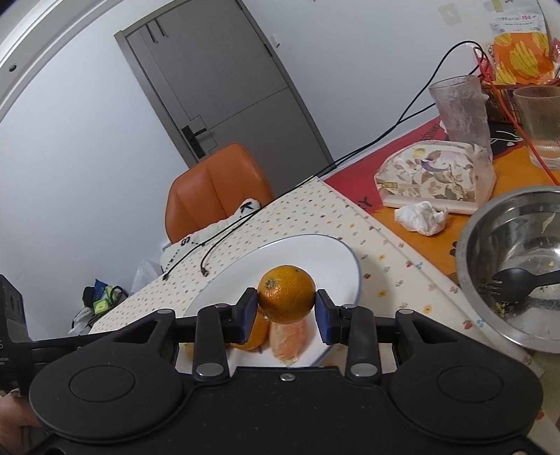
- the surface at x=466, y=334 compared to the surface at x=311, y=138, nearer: The surface at x=466, y=334
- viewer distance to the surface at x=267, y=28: 4.3 ft
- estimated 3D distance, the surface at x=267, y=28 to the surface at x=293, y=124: 2.3 ft
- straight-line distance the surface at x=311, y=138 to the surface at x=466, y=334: 5.8 ft
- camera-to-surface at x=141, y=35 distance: 4.1 ft
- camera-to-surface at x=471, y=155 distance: 0.7 ft
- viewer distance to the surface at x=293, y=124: 5.6 ft
